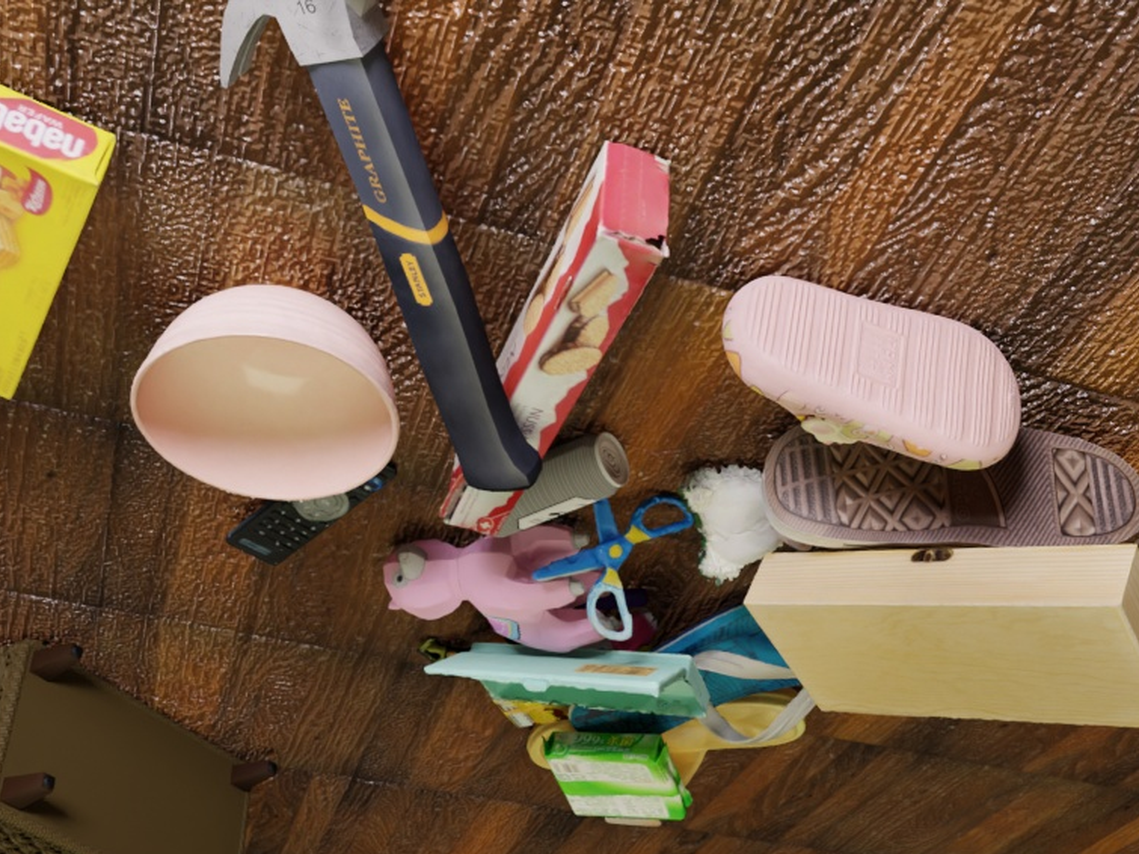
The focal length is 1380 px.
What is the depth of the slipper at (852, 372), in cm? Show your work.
Opposite edges: (722, 338), (1021, 415)
True span parallel to the image plane ≈ 18.3 cm
Span in the image = √((1021 − 722)² + (415 − 338)²) = 309 px
Depth = focal length × true span / span in the image = 1380 × 18.3 / 309 = 81.7 cm
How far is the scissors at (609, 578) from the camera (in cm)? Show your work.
Opposite edges: (687, 507), (588, 621)
True span parallel to the image plane ≈ 10.5 cm
Span in the image = √((687 − 588)² + (621 − 507)²) = 151 px
Depth = focal length × true span / span in the image = 1380 × 10.5 / 151 = 96.0 cm
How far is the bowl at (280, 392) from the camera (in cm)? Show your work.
Opposite edges: (129, 393), (394, 392)
True span parallel to the image plane ≈ 15.7 cm
Span in the image = √((394 − 129)² + (393 − 392)²) = 265 px
Depth = focal length × true span / span in the image = 1380 × 15.7 / 265 = 81.8 cm
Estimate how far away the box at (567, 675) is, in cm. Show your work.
Opposite edges: (425, 666), (708, 697)
True span parallel to the image plane ≈ 21.6 cm
Span in the image = √((708 − 425)² + (697 − 666)²) = 285 px
Depth = focal length × true span / span in the image = 1380 × 21.6 / 285 = 104.6 cm
